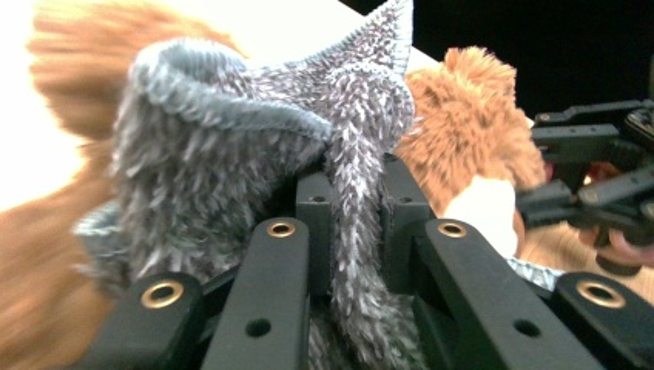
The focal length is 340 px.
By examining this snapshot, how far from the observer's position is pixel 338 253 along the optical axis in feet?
0.28

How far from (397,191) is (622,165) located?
7.16 inches

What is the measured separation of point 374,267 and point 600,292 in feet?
0.15

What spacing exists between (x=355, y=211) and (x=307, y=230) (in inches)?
0.67

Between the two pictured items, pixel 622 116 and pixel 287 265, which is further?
pixel 622 116

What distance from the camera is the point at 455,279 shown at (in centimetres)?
6.2

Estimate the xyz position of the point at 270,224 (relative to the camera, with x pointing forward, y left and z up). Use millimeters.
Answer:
(78, 13, -9)

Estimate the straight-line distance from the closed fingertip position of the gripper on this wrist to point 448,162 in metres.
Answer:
0.06

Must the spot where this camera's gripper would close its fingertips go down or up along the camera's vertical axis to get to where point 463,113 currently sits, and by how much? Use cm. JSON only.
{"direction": "up", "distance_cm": 2.8}

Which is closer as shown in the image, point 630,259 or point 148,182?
point 148,182

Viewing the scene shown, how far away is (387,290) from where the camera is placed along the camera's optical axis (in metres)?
0.08

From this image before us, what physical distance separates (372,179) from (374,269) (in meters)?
0.02

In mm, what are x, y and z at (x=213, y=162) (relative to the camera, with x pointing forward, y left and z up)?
(84, 29, 6)

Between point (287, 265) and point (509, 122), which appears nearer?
point (287, 265)

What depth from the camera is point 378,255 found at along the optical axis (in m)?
0.09

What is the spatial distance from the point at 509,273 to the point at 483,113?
109mm

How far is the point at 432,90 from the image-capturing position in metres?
0.16

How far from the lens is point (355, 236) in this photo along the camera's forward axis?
0.09 metres

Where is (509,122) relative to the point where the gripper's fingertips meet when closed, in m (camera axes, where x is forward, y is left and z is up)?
(0.048, -0.081, 0.025)

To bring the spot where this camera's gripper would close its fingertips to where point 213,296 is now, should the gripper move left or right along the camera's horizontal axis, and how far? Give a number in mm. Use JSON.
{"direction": "left", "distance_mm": 29}

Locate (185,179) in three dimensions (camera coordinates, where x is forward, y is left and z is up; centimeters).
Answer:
(8.4, 3.5, 0.1)

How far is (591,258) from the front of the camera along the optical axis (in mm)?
268

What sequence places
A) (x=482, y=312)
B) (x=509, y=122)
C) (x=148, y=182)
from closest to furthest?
(x=482, y=312)
(x=148, y=182)
(x=509, y=122)

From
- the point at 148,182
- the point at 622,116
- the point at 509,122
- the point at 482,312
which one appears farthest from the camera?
the point at 622,116

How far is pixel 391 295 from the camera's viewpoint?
0.274ft

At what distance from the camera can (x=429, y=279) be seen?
7.4 centimetres
